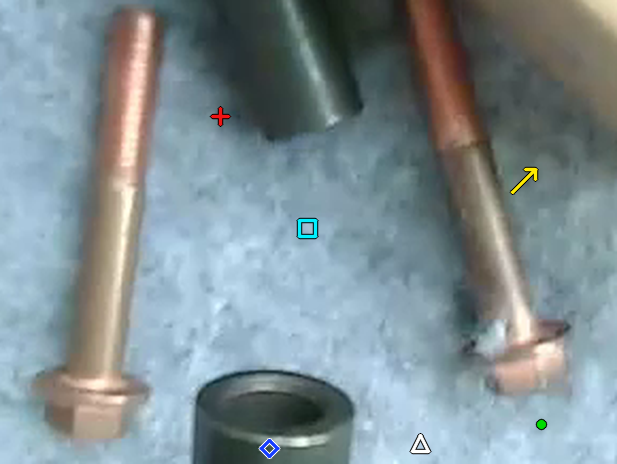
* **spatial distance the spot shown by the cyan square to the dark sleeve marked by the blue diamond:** 3.0 inches
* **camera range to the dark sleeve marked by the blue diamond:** 4.1 inches
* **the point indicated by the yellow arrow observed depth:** 6.9 inches
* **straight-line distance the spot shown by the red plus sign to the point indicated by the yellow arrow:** 2.3 inches
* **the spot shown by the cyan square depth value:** 6.9 inches
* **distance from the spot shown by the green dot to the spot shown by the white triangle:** 0.9 inches
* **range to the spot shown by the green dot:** 7.2 inches
